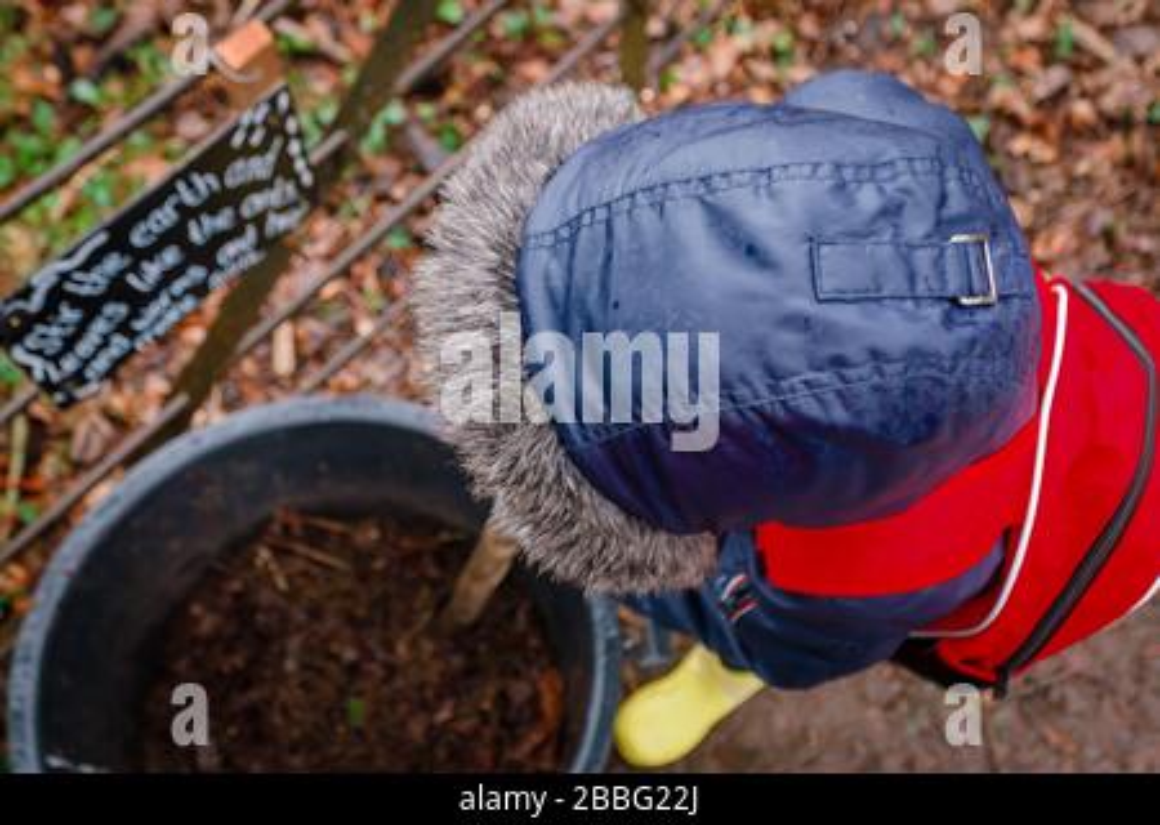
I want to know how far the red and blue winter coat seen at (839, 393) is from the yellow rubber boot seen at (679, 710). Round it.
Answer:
~58 centimetres.
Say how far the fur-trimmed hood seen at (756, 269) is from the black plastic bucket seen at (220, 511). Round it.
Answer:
~56 centimetres.
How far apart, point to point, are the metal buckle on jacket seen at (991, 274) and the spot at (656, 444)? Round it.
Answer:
~17 centimetres.
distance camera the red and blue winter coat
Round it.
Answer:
~70 centimetres.
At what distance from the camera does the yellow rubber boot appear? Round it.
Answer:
~123 centimetres.
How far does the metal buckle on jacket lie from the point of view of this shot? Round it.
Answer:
~71 centimetres.
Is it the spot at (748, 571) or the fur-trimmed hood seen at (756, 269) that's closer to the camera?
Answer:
The fur-trimmed hood seen at (756, 269).
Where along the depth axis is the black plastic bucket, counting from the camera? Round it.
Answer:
~114 centimetres.
